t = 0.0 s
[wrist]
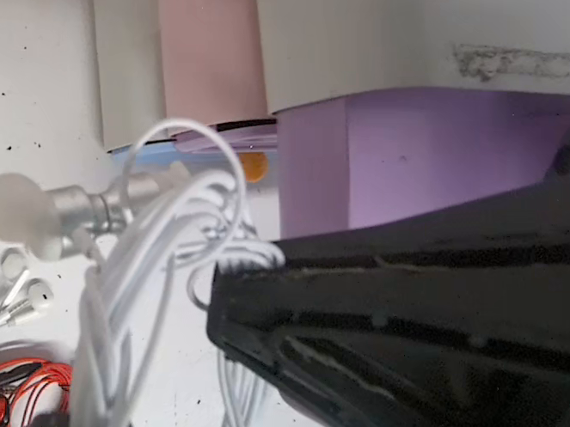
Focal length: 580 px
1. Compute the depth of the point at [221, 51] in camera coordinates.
281 millimetres.
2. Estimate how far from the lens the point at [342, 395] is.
132 millimetres.
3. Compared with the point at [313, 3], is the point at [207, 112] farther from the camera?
Yes.
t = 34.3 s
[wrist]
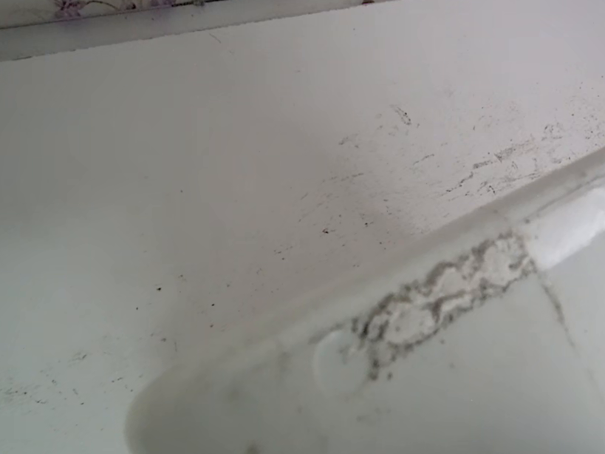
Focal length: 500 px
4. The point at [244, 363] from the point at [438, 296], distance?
34 millimetres.
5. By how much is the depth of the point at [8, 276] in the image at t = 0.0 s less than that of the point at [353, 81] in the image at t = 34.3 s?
71 millimetres.
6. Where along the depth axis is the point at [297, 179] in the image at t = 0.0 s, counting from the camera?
255 millimetres.
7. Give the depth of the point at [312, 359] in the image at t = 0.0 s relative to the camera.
134 millimetres.
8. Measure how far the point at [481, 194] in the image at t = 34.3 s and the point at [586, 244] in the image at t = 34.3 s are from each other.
301 millimetres.
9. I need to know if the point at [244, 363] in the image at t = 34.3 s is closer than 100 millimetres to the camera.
Yes.
